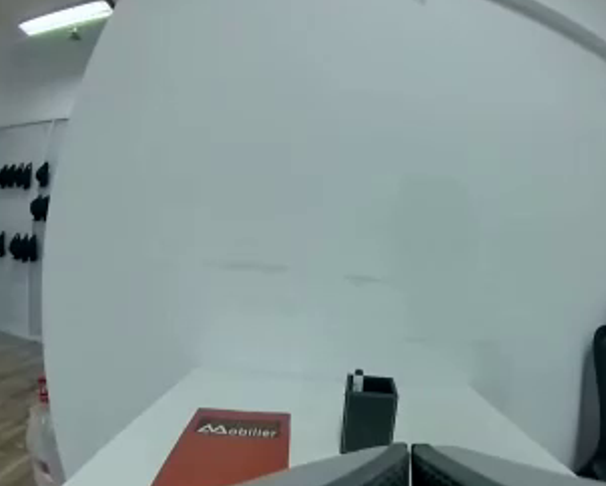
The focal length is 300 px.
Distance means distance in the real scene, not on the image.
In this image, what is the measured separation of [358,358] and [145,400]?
63.0cm

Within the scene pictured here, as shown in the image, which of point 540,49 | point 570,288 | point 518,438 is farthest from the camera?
point 540,49

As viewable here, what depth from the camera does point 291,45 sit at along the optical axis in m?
0.87

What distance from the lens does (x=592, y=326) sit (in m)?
0.69

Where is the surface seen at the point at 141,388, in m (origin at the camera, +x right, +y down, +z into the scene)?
(-0.487, 0.389, 0.819)

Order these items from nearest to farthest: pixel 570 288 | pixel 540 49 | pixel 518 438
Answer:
1. pixel 518 438
2. pixel 570 288
3. pixel 540 49

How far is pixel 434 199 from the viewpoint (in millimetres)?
787

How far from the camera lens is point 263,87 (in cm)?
86.0

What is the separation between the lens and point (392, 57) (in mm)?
837

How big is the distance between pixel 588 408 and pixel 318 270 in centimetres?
109.7

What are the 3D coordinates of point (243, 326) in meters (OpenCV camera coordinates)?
(-0.161, 0.213, 0.805)

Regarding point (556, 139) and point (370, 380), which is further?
point (556, 139)

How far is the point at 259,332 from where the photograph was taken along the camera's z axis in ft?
2.62

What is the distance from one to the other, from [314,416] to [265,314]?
0.31m

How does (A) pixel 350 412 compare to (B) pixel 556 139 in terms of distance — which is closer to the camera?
(A) pixel 350 412

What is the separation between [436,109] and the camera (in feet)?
2.66

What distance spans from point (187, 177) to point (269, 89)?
32.3 cm

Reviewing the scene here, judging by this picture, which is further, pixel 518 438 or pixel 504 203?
pixel 504 203

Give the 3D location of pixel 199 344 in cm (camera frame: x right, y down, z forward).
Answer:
(-28.7, 26.1, 81.3)

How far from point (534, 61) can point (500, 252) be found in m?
0.72

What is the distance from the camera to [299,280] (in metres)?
0.80

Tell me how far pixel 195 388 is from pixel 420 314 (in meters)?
0.60

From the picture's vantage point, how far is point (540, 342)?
2.340 feet
